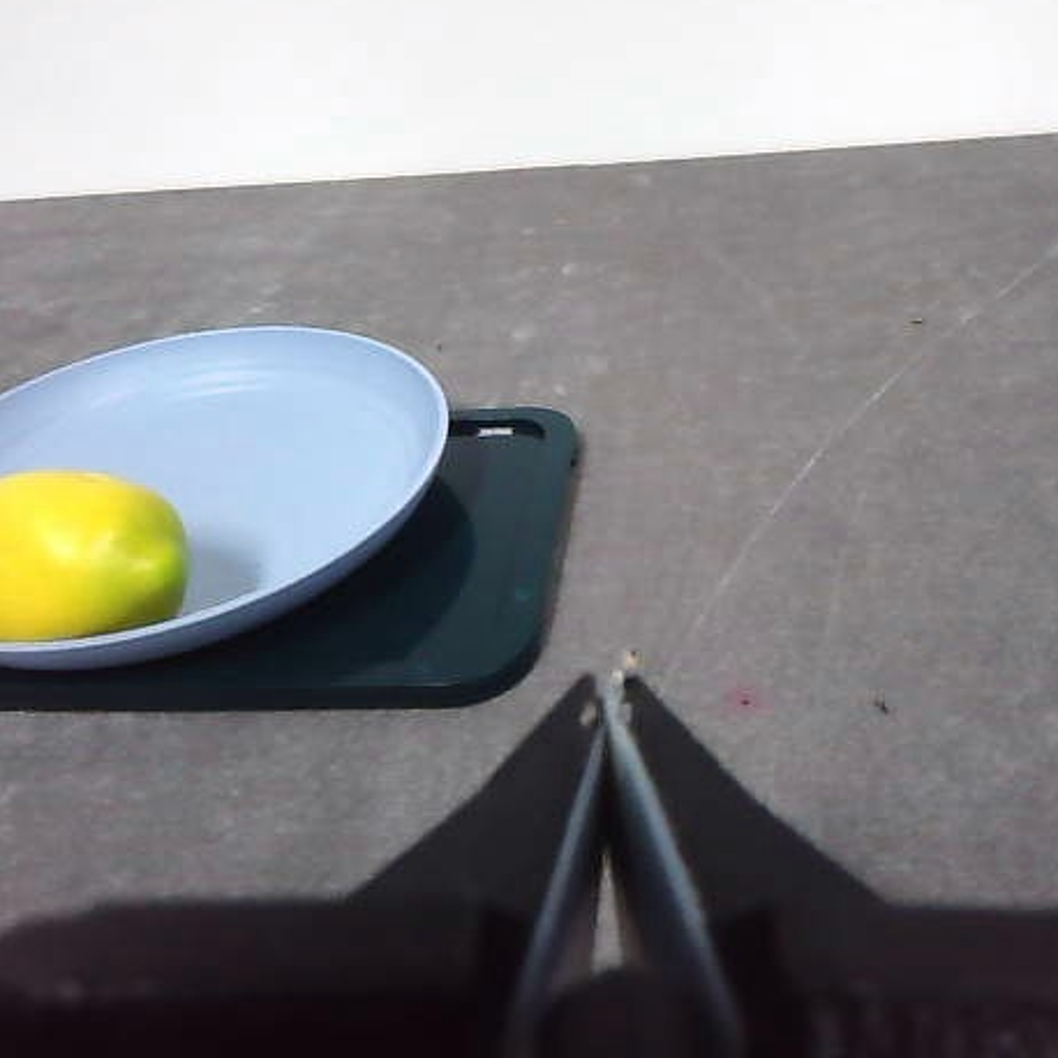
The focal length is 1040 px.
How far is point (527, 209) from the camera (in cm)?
65.3
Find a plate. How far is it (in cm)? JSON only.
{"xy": [294, 440], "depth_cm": 40.4}
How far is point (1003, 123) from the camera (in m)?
0.69
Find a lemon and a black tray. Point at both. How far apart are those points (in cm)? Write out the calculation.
Lemon: pixel (51, 550), depth: about 28.3 cm
Black tray: pixel (437, 624), depth: about 31.9 cm
Gap in the image plane: about 10.1 cm
Depth gap = 31.9 - 28.3 = 3.6 cm
Total distance = sqrt(gap in the image plane^2 + depth gap^2) = sqrt(10.1^2 + 3.6^2) = 10.7 cm
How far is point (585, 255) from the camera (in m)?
0.58
